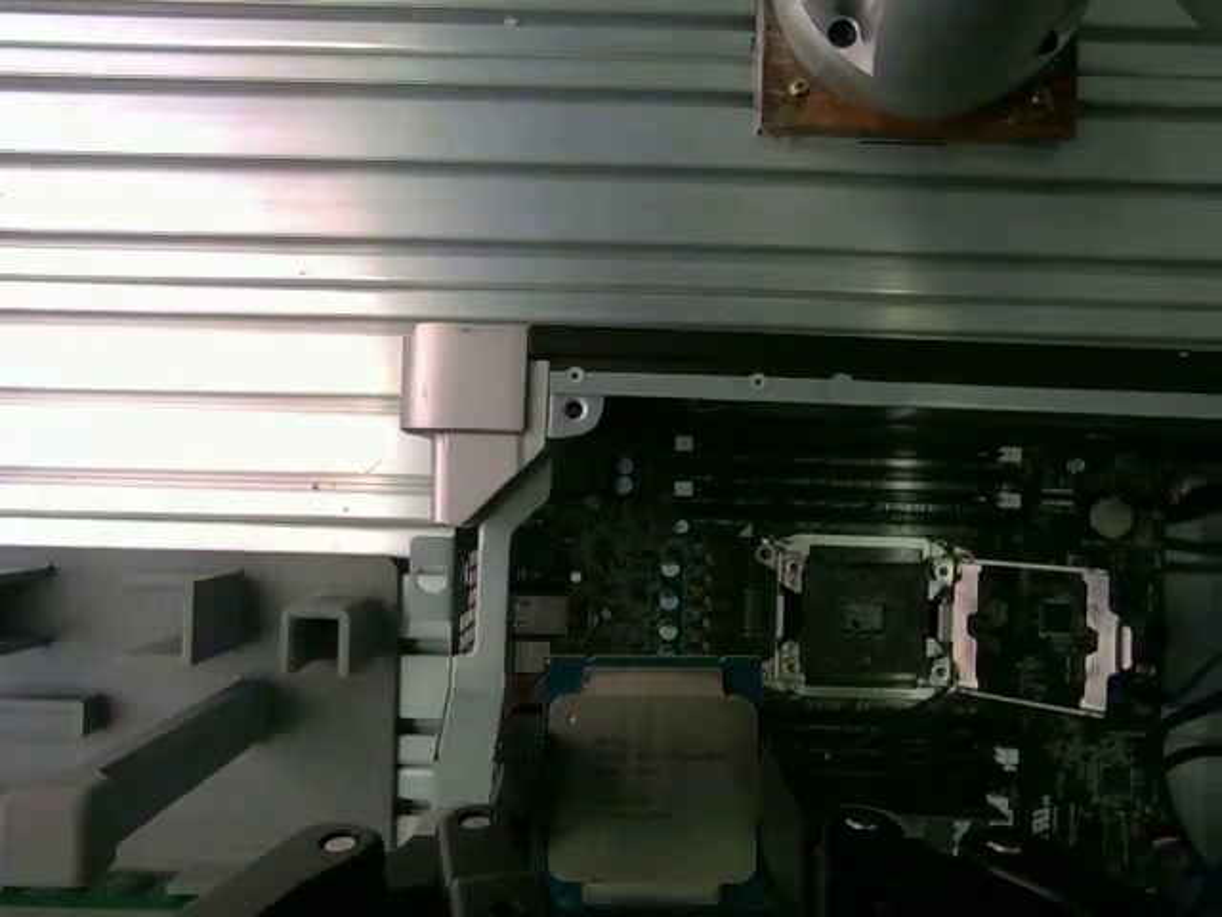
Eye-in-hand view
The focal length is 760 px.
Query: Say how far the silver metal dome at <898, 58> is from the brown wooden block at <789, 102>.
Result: About 5.5 cm
